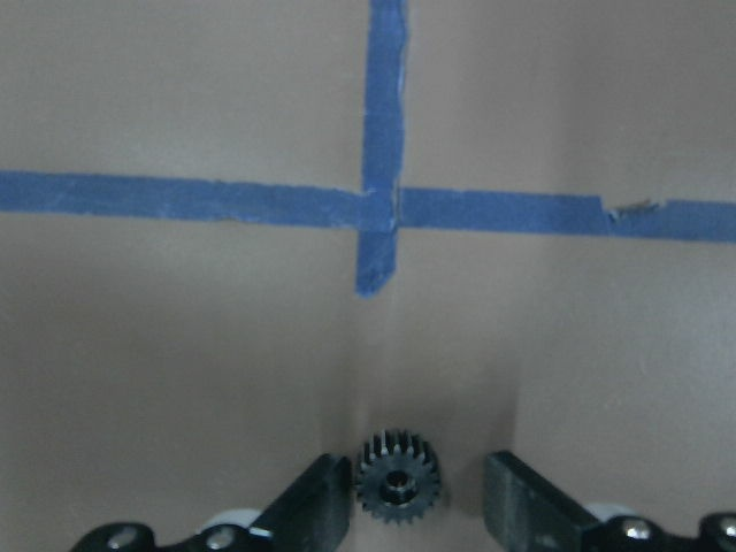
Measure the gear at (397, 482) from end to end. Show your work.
Actual size ≈ 2.4 cm
Endpoints: (397, 430), (397, 522)
Size in the image = 522 − 430 = 92 px
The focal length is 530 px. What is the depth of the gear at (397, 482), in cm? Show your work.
Depth = focal length × actual size / size in the image = 530 × 2.4 / 92 = 13.8 cm
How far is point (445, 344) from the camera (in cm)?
13.9
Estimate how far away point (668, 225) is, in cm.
13.4
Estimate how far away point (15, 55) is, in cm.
12.4
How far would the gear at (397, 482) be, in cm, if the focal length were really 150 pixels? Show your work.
Depth = focal length × actual size / size in the image = 150 × 2.4 / 92 = 3.9 cm
